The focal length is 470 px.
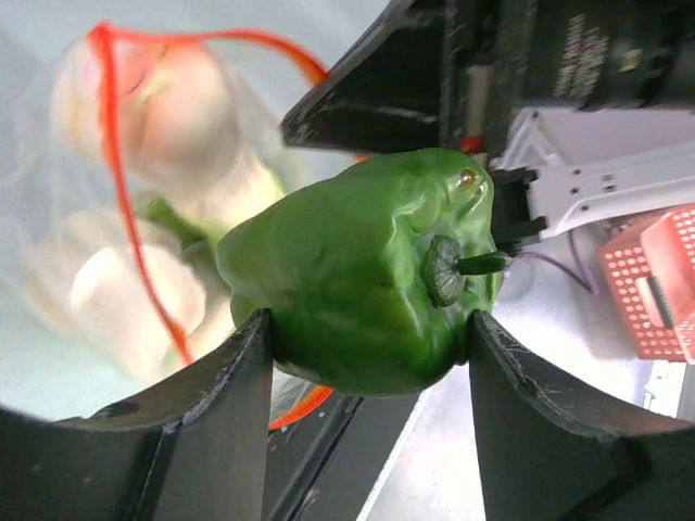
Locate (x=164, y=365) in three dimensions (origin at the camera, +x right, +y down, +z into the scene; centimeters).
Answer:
(-9.7, 5.6, 25.7)

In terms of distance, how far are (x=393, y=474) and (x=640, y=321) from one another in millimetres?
466

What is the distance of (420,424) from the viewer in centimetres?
50.0

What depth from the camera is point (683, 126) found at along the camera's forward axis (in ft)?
1.405

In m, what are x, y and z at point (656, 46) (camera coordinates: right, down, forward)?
(0.114, -0.079, 0.162)

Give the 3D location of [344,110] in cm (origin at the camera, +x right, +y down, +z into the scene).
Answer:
(-0.1, -6.8, 21.3)

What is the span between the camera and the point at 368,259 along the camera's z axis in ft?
0.384

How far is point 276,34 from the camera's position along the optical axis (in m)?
0.513

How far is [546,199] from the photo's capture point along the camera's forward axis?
425 millimetres

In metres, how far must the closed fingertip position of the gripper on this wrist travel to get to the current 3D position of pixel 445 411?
0.413

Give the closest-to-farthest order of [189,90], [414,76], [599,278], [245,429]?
[245,429] < [189,90] < [414,76] < [599,278]

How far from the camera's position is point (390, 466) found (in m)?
0.471

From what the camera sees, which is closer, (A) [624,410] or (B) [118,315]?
(A) [624,410]

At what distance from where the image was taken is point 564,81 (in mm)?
175

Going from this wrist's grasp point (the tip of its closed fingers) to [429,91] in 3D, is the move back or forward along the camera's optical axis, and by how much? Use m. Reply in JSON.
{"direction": "forward", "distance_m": 0.050}

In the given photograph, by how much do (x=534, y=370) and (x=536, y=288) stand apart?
0.588 m

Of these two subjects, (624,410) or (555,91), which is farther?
(555,91)

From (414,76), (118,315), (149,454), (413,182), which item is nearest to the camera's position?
(149,454)

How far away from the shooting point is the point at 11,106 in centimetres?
38.2

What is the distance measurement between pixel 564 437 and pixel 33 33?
0.490m

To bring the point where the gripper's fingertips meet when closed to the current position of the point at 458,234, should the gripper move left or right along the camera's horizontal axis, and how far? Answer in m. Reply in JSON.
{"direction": "right", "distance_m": 0.022}

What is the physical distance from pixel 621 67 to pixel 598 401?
5.91 inches

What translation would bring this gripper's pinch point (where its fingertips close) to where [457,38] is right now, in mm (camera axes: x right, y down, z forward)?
(30, -102, 21)

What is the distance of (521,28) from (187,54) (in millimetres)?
116

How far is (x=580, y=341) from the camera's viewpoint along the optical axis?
0.656m

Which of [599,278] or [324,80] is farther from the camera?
[599,278]

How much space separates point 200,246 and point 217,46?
29.3 centimetres
